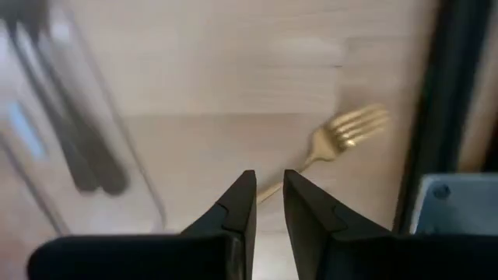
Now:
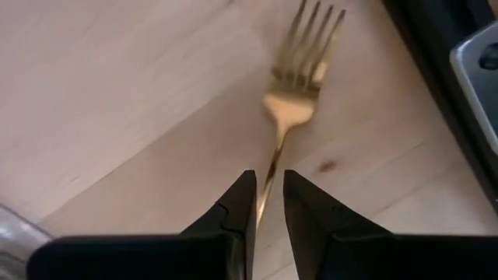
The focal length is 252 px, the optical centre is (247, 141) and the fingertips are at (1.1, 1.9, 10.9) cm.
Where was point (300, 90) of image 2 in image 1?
[335, 143]
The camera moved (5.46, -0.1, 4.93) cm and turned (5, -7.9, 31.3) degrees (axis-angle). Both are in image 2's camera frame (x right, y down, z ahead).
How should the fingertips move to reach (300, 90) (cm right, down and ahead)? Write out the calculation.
Same point in image 1: (335, 143)
Lens distortion: small
Corrected for the turn = (335, 143) rotated by (-5, 7.9, -31.3) degrees = (367, 106)
Parallax in x = 367 − 300 = 67 px
Pixels from centre = 367 − 247 = 120 px
Depth = (focal length × move right − pixels from centre × move ahead) ÷ parallax = (252 × 5.46 − 120 × 4.93) ÷ 67 = (1375.92 − 591.6) ÷ 67 = 784.32 ÷ 67 = 11.7 cm
Right of the camera = (x − centre x) × depth ÷ focal length = (300 − 247) × 11.7 ÷ 252 = 2.5 cm
Down from the camera = (y − centre y) × depth ÷ focal length = (90 − 141) × 11.7 ÷ 252 = -2.4 cm
From the fingertips = (right, down, depth) − fingertips = (2.5, -2.4, 11.7) − (1.1, 1.9, 10.9) = (1.4, -4.3, 0.8) cm
Between the fingers? no
